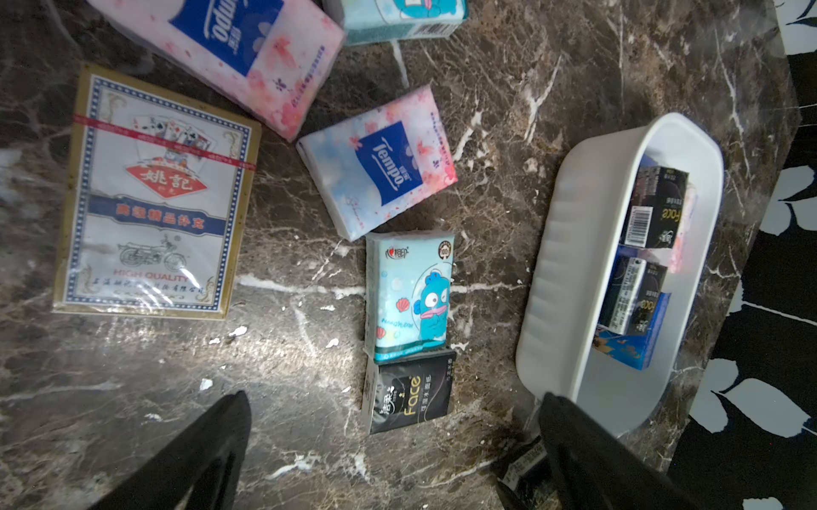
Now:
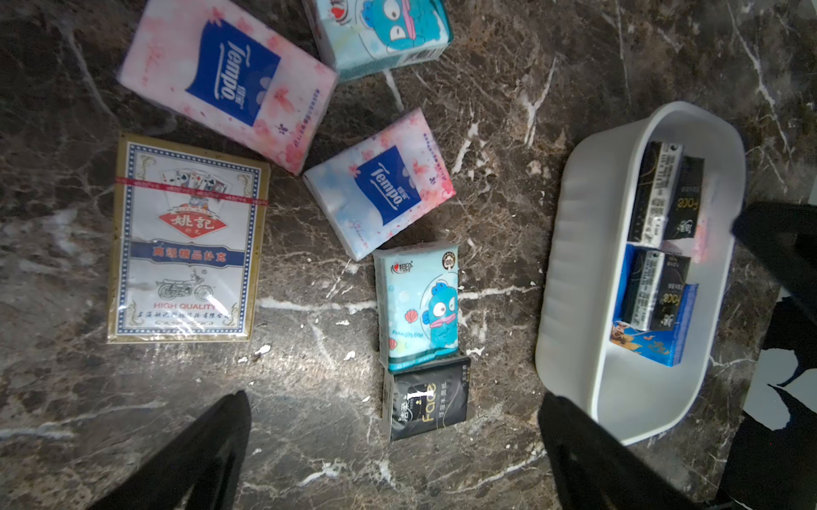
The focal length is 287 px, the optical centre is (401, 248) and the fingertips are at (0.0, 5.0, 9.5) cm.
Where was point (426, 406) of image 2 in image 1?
[409, 399]
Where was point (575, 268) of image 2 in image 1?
[563, 268]
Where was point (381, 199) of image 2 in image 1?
[381, 176]
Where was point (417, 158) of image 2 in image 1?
[422, 138]
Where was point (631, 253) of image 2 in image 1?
[616, 258]
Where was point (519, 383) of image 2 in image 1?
[498, 380]
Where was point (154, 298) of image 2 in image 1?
[114, 264]
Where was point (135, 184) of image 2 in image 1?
[98, 126]
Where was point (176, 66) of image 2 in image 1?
out of view
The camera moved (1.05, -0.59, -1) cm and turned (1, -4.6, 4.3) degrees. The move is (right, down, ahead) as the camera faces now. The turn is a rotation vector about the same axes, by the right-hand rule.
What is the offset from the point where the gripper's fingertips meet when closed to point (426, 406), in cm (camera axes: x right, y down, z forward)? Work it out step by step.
Match in image 1: (409, 399)
Lens distortion: small
With the camera's turn undone = (409, 399) rotated by (-1, 4.6, -4.3) degrees = (444, 405)
Shift in x = 444 - 426 = 18 px
Pixels from centre = 444 - 401 = 43 px
Depth = (focal length · move right - pixels from centre · move ahead) / shift = (287 · 1.05 - 43 · (-1)) / 18 = (301.35 - (-43)) / 18 = 344.35 / 18 = 19.1 cm
Right of the camera ≈ 1.7 cm
Down from the camera ≈ 9.9 cm
From the fingertips = (right, down, depth) - fingertips = (1.7, 9.9, 19.1) - (0.0, 5.0, 9.5) = (1.7, 4.9, 9.6) cm
Would the fingertips close on that exact spot? no
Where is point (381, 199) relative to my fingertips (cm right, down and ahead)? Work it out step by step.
Match in image 1: (381, 176)
Lens distortion: small
With the camera's turn undone = (381, 176) rotated by (-1, 4.6, -4.3) degrees = (399, 182)
Shift in x = 399 - 381 = 18 px
Pixels from centre = 399 - 401 = -2 px
Depth = (focal length · move right - pixels from centre · move ahead) / shift = (287 · 1.05 - (-2) · (-1)) / 18 = (301.35 - 2) / 18 = 299.35 / 18 = 16.6 cm
Right of the camera ≈ -1.2 cm
Down from the camera ≈ -2.6 cm
From the fingertips = (right, down, depth) - fingertips = (-1.2, -2.6, 16.6) - (0.0, 5.0, 9.5) = (-1.2, -7.6, 7.1) cm
Would the fingertips close on that exact spot? no
